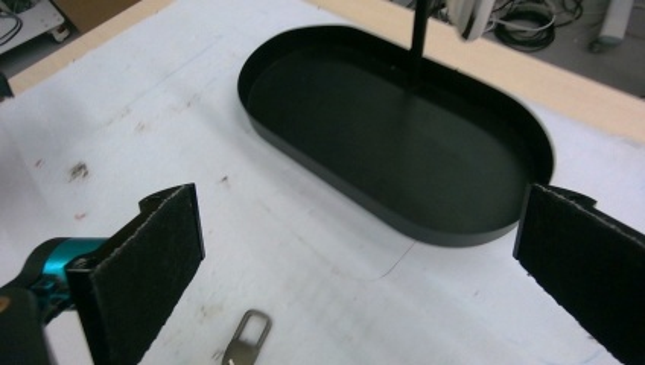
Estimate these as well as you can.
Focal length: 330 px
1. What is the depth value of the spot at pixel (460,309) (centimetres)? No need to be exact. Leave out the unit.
23
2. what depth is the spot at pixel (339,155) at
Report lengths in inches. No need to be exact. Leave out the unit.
12
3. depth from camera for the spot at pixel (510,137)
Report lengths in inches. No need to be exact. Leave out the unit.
11
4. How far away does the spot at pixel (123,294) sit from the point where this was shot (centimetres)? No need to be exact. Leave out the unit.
6
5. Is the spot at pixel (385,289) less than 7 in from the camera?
No.
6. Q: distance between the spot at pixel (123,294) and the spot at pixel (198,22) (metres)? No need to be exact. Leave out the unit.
0.46
